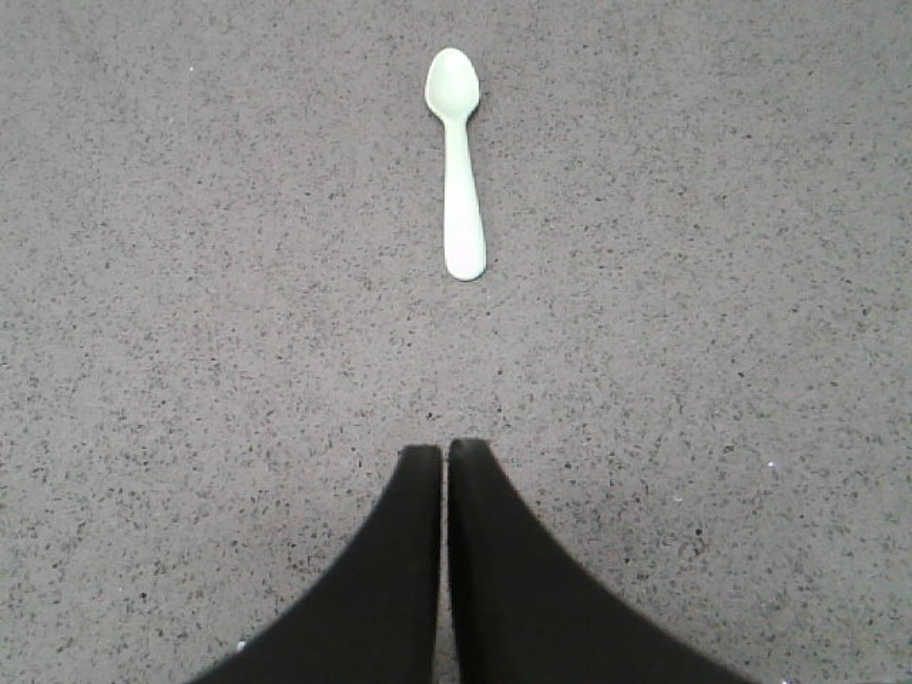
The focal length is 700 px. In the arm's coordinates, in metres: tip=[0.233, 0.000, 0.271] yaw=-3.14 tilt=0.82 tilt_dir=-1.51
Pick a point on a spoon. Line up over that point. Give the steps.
Spoon: pixel (451, 91)
Where the gripper would land: (459, 584)
Offset right in the picture ≈ -0.003 m
Offset up in the picture ≈ 0.277 m
Picture right, in the arm's axes = (cos(yaw), sin(yaw)) = (cos(-3.14), sin(-3.14)) = (-1.000, -0.002)
Picture up, in the arm's axes = (-sin(yaw), cos(yaw)) = (0.002, -1.000)
Move = offset right × picture right + offset up × picture up = -0.003 × (-1.000, -0.002) + 0.277 × (0.002, -1.000) = (0.004, -0.277) m
Goal = tip + move = (0.233, 0.000) + (0.004, -0.277) = (0.237, -0.277) m
Distance to move = √(0.004² + (-0.277)²) = 0.277 m
Already lined up (within 0.02 m)? 0.277 ≥ 0.02, so no
